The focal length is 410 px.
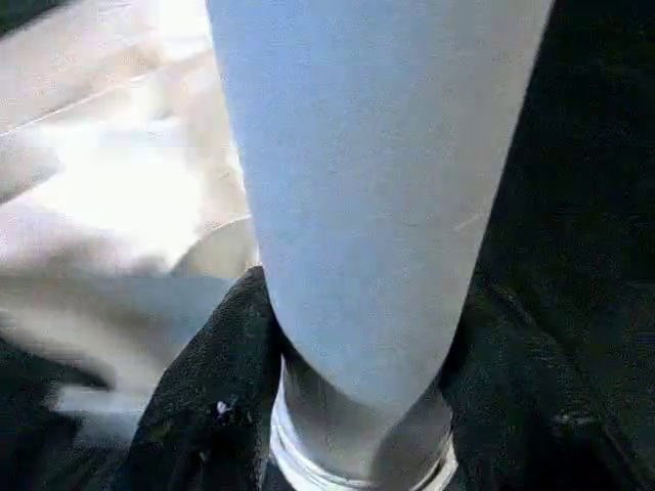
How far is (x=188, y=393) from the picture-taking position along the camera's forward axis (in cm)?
6.8

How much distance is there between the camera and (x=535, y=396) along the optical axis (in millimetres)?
68

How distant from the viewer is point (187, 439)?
62 millimetres

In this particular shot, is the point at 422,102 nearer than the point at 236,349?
Yes

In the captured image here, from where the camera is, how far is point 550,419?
0.212ft

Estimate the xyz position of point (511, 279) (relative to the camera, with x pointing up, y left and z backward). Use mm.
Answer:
(-13, -81, -178)

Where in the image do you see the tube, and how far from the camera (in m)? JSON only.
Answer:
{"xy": [367, 204], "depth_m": 0.058}

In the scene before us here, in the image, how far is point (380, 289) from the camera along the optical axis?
0.07m

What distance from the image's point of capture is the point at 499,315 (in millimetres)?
83

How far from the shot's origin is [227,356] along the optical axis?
0.07 meters

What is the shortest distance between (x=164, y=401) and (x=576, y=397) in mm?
68

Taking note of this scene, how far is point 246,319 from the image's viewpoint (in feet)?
0.27

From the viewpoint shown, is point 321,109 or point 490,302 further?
point 490,302

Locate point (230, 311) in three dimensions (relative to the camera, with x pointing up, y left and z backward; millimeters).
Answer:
(-13, 20, -84)

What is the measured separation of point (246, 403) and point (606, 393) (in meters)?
0.13

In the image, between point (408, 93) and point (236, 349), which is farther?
point (236, 349)
